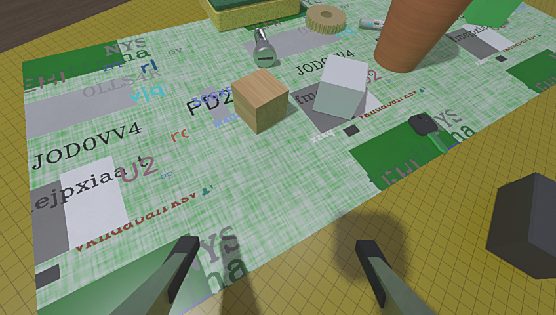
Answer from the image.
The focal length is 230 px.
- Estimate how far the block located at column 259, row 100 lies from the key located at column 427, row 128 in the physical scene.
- Roughly 15.1 cm.
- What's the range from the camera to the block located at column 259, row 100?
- Roughly 16.8 cm.
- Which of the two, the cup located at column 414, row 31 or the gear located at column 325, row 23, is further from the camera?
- The gear.
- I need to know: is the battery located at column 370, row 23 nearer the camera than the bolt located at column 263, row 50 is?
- No.
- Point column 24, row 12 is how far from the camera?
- Roughly 167.6 cm.
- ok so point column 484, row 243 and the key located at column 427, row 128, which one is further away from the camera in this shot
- The key located at column 427, row 128.
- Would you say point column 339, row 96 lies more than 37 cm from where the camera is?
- No.
